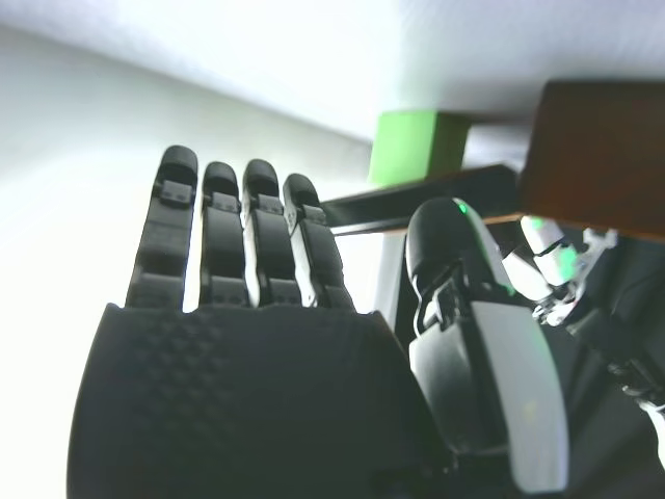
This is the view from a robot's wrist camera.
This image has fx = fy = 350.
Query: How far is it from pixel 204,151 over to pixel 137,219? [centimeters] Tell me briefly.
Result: The estimated distance from pixel 137,219 to pixel 204,151 is 11.5 centimeters.
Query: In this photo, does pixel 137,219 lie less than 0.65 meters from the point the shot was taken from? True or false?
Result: true
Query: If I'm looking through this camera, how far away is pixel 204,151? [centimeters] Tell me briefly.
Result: The depth of pixel 204,151 is 42.7 centimeters.
